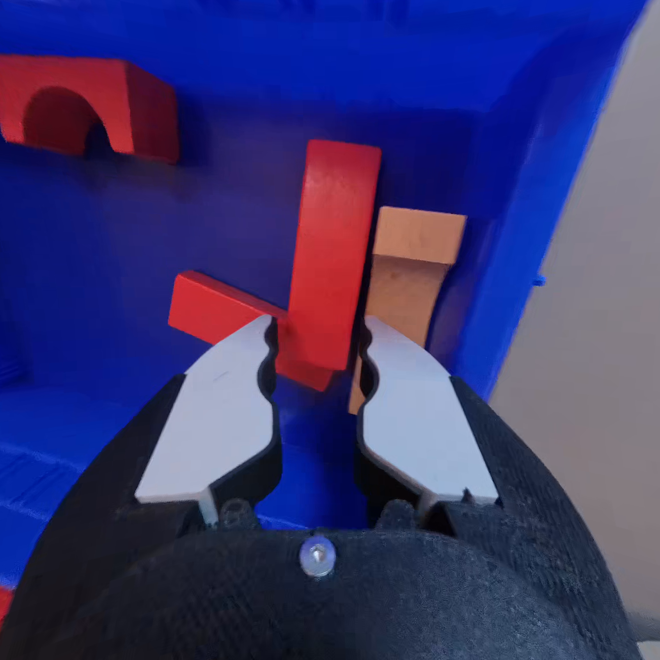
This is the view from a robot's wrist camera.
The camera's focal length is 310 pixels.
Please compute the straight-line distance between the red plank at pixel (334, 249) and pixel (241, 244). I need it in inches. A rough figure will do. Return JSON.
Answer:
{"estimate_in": 2}
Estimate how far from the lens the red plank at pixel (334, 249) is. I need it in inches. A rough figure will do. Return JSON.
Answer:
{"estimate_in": 5}
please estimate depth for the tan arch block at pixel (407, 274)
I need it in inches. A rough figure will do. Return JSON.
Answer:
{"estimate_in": 5}
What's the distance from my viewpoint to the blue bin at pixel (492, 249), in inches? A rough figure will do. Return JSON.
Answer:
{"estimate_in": 4}
